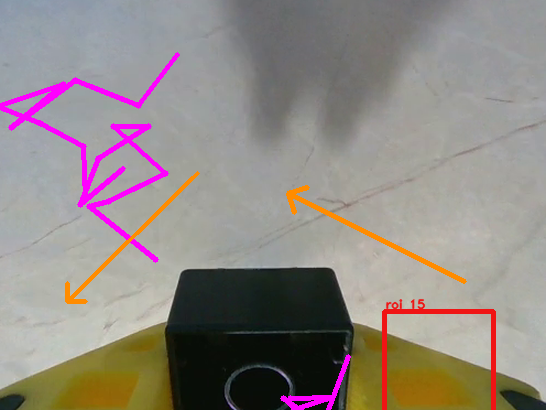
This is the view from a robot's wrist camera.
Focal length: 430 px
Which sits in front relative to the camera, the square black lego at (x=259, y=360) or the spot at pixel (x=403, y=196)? the square black lego at (x=259, y=360)
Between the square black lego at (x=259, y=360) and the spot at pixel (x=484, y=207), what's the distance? about 3.0 inches
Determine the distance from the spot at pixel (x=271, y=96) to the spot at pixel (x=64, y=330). about 3.5 inches
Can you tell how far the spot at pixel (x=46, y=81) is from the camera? about 3.9 inches
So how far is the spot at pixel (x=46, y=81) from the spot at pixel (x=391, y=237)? about 3.8 inches
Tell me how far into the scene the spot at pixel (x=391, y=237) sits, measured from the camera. about 4.6 inches
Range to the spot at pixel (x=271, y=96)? about 4.0 inches
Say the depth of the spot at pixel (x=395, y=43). about 3.9 inches
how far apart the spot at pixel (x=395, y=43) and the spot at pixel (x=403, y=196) about 1.5 inches
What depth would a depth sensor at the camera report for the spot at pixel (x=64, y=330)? about 4.9 inches
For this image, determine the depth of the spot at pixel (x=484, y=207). about 4.5 inches
